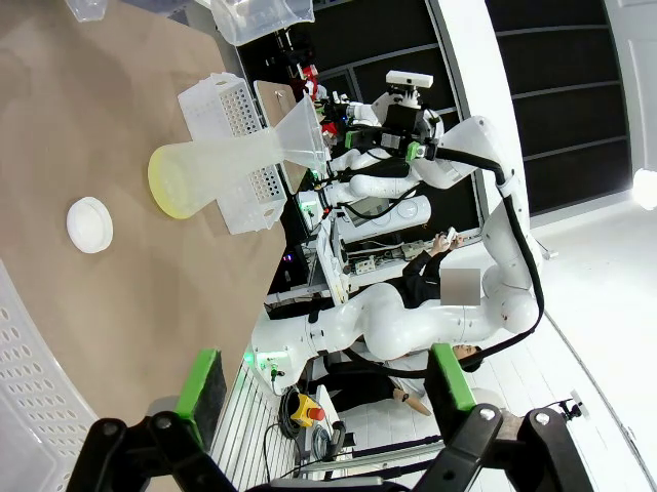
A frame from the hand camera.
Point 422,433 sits 2.55 meters from the camera.
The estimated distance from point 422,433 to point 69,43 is 2.95 meters.
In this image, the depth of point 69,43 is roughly 0.29 meters.
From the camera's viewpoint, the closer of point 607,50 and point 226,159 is point 226,159.
